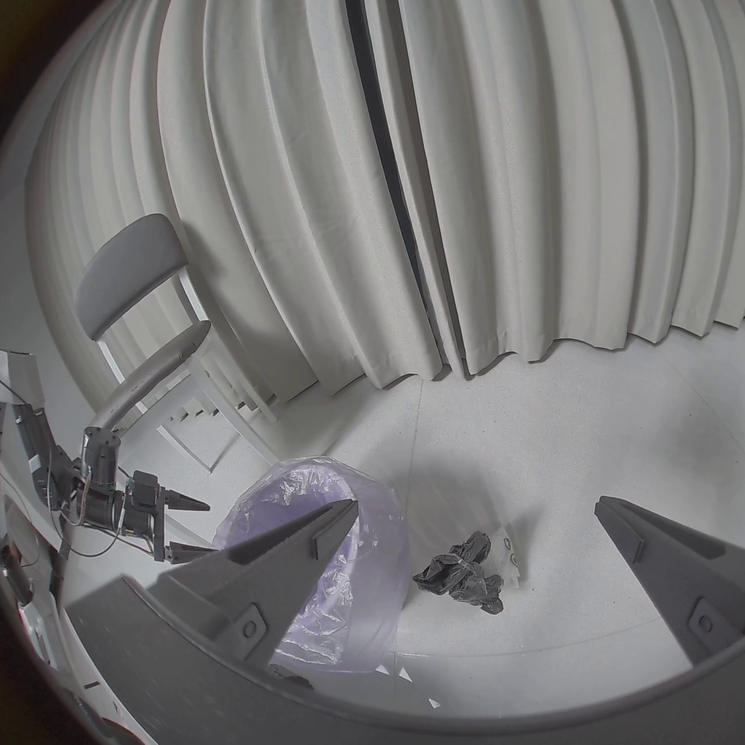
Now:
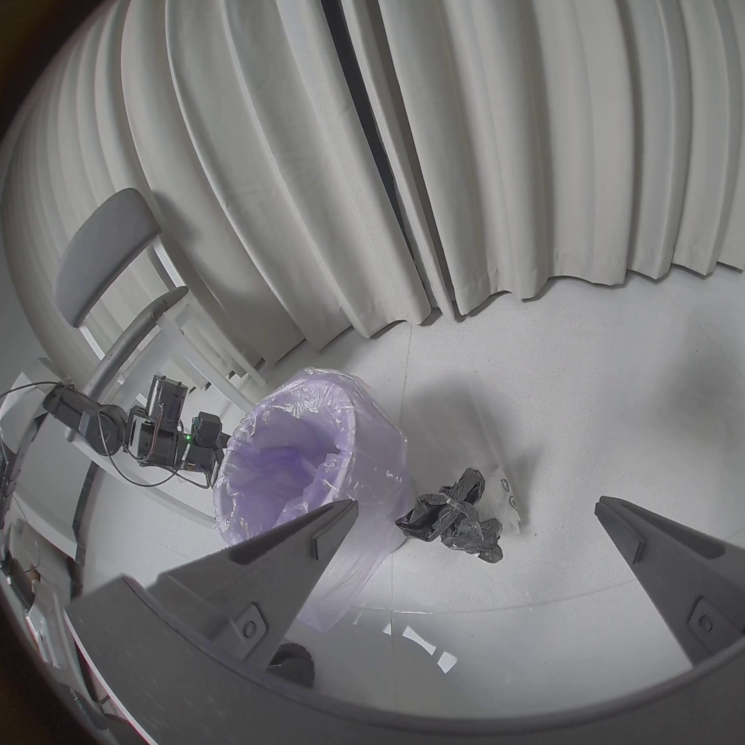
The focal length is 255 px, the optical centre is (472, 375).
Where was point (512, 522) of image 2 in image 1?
[512, 578]
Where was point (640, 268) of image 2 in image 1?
[641, 331]
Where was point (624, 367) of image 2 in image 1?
[621, 431]
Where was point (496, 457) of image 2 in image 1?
[499, 516]
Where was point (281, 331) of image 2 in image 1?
[295, 371]
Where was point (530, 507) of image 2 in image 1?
[529, 563]
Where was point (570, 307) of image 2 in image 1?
[573, 370]
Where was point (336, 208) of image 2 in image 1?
[359, 266]
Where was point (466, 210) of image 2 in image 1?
[481, 278]
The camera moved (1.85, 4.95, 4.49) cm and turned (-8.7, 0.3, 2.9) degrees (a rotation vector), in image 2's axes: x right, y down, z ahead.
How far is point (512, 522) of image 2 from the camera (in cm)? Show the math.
In image 1: (512, 578)
Lens distortion: too large to triangulate
Depth by eye: about 35.9 cm
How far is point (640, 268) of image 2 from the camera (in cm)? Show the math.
In image 1: (641, 331)
Lens distortion: too large to triangulate
Depth by eye: about 66.2 cm
